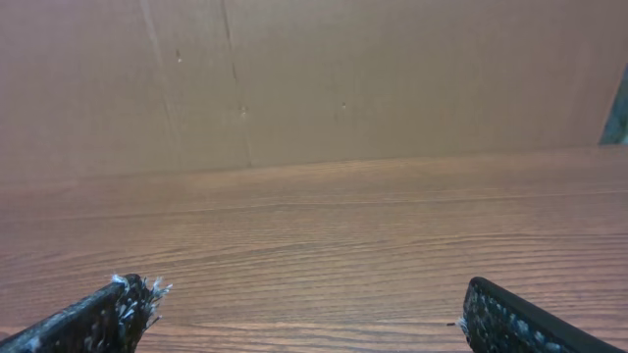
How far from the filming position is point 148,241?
1.475ft

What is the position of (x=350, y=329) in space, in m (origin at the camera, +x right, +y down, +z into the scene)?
(0.036, 0.142, 0.290)

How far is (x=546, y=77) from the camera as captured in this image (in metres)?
0.552

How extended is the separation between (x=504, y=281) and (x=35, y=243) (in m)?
0.630

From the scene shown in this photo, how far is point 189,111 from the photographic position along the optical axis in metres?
0.616

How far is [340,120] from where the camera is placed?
60.6cm

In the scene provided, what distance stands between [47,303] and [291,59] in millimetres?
487

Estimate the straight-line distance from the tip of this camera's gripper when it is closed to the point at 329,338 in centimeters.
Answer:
22.0

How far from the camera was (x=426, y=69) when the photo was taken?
55.9cm

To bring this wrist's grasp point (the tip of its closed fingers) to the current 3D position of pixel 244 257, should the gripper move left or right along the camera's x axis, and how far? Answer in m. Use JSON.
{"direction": "left", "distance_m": 0.082}

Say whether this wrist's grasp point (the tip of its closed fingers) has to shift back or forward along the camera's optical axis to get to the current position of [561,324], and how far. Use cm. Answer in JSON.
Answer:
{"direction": "back", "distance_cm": 3.0}

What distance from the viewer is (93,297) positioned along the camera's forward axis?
0.248 ft

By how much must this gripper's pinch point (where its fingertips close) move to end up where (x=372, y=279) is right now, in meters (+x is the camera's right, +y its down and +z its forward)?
(0.066, 0.078, 0.248)

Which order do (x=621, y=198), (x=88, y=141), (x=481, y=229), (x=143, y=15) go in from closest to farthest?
(x=481, y=229)
(x=621, y=198)
(x=143, y=15)
(x=88, y=141)

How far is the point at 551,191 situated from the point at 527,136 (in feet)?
0.568

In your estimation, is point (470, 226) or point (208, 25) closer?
point (470, 226)

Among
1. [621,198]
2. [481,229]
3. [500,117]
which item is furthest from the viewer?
[500,117]

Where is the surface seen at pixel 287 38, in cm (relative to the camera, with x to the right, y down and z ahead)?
(-4.0, -23.7, 55.1)

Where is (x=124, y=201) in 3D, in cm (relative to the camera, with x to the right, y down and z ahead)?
(-33.6, 4.8, 56.9)

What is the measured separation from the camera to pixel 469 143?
0.611 metres

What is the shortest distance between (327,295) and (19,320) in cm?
33.2

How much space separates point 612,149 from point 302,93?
0.572 metres

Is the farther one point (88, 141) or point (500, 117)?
point (88, 141)

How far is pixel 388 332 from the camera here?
28.3 centimetres

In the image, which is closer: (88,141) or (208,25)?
(208,25)

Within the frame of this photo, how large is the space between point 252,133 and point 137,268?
1.052 ft

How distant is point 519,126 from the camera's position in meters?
0.590
